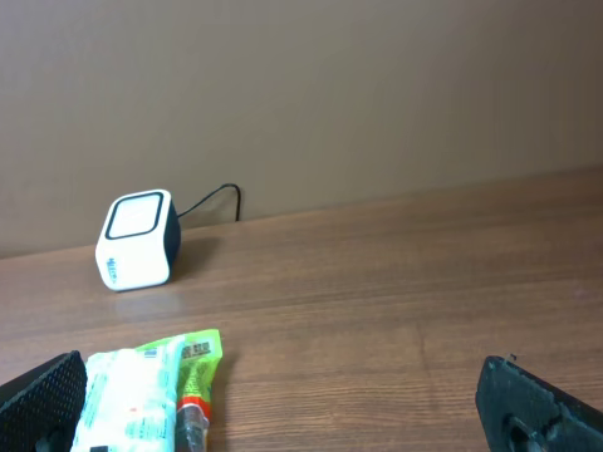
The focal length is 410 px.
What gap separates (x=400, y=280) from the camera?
1.418ft

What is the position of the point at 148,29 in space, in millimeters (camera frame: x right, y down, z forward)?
(-202, -259, 524)

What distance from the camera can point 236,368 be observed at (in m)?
0.357

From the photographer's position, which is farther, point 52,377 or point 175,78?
point 175,78

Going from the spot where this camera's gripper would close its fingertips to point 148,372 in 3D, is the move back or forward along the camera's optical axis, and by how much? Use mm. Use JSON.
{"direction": "forward", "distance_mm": 205}

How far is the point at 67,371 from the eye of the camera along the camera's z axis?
0.276ft

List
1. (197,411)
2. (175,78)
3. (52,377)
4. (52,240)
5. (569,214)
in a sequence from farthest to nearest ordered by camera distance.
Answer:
(52,240) → (175,78) → (569,214) → (197,411) → (52,377)

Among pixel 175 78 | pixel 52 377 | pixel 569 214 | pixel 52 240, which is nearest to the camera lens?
pixel 52 377

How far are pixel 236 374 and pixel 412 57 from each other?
44.5 cm

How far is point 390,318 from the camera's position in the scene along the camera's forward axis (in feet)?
1.255

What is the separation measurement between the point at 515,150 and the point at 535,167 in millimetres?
43

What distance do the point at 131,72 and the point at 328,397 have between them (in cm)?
48.8

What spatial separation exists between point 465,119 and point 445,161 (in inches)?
2.46

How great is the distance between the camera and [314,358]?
13.90 inches

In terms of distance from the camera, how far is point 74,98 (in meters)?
0.564

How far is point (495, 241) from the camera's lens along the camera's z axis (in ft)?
1.538

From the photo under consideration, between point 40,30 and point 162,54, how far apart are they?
16.6cm

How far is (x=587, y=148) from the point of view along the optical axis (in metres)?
0.589

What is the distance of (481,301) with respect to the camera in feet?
1.253

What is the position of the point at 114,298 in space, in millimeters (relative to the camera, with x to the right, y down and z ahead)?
(-233, 90, 497)

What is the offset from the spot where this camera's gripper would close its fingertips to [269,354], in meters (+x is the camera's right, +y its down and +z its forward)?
(-0.024, 0.081, 0.270)

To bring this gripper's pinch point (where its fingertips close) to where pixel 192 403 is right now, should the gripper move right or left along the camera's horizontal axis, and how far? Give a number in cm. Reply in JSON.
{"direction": "left", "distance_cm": 7.5}

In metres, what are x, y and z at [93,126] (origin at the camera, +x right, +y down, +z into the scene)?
(-0.307, -0.147, 0.582)

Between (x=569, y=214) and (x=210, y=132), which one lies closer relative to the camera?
(x=569, y=214)

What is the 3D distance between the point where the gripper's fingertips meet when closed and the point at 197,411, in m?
0.233

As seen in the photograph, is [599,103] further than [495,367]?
Yes

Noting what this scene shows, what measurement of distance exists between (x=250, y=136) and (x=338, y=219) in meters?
0.174
